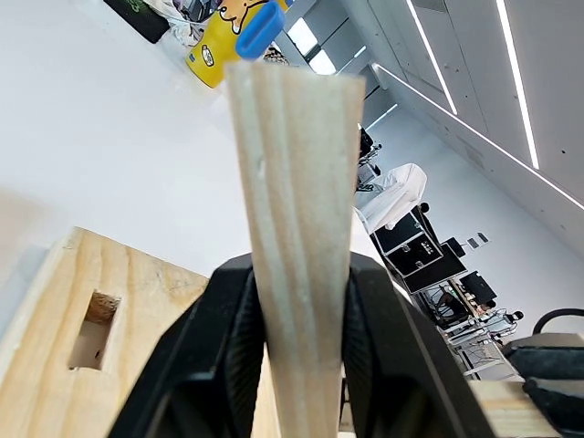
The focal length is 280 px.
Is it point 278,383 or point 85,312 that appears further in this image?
point 85,312

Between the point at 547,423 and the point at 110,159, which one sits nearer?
the point at 547,423

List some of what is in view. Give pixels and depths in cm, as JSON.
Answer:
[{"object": "leg", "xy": [297, 174], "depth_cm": 6.0}]

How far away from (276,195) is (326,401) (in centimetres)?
6.5

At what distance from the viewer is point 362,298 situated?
64mm

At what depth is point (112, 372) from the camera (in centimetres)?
11.7

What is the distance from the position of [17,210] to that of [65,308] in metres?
0.07

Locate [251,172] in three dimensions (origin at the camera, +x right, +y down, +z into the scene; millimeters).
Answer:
(-10, -15, 61)

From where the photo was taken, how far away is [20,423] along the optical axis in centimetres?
8.7

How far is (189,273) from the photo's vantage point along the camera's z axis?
18.1 cm

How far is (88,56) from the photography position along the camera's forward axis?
0.28m

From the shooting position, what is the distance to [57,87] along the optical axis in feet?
0.72

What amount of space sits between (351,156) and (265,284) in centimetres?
3.6

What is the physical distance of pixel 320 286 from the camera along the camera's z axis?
2.68 inches

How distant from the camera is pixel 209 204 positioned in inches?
11.38

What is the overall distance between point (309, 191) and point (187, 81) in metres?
0.51

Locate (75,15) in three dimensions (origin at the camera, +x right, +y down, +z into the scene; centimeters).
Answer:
(-24.9, -24.9, 30.2)

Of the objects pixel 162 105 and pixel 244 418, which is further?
pixel 162 105
